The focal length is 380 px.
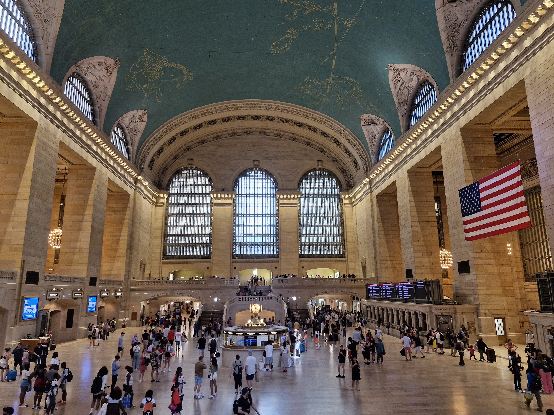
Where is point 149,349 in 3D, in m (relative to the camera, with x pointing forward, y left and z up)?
(12.41, 4.16, -4.64)

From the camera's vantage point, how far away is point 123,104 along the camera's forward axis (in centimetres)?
2533

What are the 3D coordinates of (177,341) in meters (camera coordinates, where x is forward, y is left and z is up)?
(17.42, 4.56, -6.16)

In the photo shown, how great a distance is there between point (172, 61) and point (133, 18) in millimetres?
4436

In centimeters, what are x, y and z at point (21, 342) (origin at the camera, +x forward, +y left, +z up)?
(1463, 982, -521)

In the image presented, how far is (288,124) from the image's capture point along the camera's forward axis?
1436 inches

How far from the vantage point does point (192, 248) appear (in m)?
37.1

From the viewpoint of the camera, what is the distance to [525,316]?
771 inches

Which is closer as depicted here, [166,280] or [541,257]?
[541,257]

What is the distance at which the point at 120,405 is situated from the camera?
7227mm

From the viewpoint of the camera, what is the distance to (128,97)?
82.7 feet

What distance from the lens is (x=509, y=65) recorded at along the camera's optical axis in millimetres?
14195

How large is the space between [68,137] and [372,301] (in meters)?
20.5

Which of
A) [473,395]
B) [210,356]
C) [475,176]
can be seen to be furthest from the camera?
[475,176]

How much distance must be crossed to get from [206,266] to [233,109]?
14.9 metres

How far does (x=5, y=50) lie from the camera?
569 inches

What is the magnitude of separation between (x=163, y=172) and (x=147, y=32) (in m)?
17.9

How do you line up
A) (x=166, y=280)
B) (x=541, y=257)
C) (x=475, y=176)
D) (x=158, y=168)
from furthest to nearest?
(x=158, y=168), (x=166, y=280), (x=541, y=257), (x=475, y=176)

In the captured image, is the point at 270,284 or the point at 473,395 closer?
the point at 473,395

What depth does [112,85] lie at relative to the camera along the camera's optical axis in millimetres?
23094

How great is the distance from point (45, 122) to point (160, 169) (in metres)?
19.1

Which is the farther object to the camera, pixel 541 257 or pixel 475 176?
pixel 541 257

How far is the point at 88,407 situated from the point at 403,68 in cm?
2171
